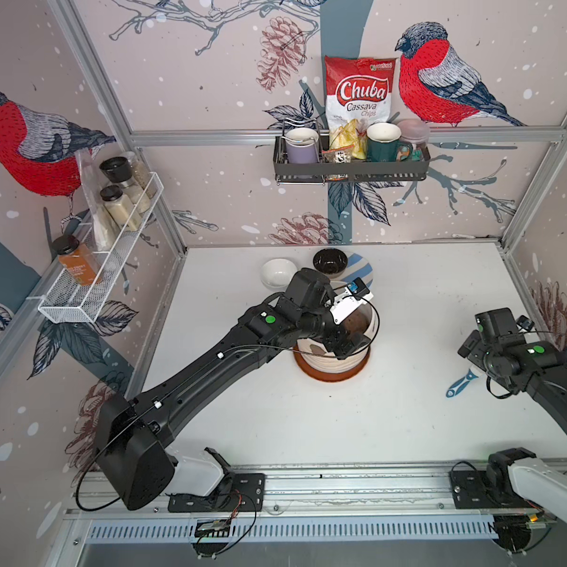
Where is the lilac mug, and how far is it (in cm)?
(303, 144), 81.4 cm
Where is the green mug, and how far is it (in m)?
(382, 143), 0.811 m
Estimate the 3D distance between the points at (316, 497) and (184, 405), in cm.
46.6
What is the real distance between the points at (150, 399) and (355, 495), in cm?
53.9
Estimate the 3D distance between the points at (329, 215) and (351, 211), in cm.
7.8
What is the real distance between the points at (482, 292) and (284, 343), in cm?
79.6
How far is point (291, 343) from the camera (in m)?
0.569
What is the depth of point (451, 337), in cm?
100.2
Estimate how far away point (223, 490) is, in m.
0.648
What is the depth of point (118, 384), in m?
0.913
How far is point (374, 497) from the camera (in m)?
0.740
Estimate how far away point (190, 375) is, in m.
0.461
